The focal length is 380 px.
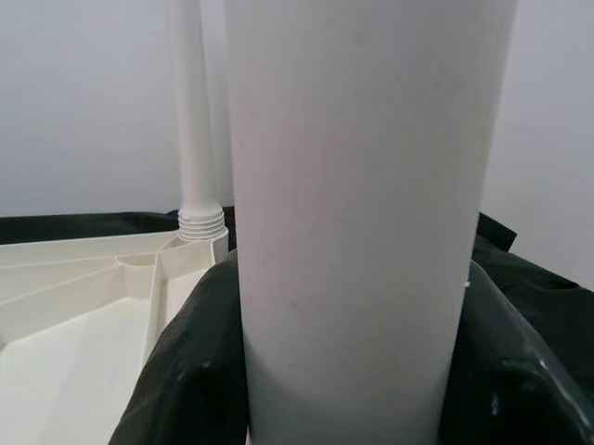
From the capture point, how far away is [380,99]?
0.166ft

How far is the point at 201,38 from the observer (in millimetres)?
407

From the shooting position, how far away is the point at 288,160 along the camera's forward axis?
0.173 ft

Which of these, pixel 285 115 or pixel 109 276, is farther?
pixel 109 276

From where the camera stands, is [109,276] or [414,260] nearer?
[414,260]

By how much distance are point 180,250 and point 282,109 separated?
423 mm

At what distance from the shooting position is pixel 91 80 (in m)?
0.463

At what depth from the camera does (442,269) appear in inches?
2.15

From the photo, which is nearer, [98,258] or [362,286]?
[362,286]

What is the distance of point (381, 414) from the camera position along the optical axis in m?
0.058

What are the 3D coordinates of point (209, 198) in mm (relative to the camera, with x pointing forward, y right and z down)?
(500, -117, -27)

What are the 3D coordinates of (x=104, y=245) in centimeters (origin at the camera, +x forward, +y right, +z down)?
(42.5, -22.0, 3.0)

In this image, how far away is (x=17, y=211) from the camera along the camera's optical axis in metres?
0.481

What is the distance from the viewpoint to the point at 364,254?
5.3 cm

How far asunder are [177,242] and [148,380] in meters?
0.444

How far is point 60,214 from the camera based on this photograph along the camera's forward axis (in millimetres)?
490

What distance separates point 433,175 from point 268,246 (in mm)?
26

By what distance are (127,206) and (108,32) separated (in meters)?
0.216

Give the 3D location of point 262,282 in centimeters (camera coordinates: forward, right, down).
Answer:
(5.7, -0.5, 1.0)
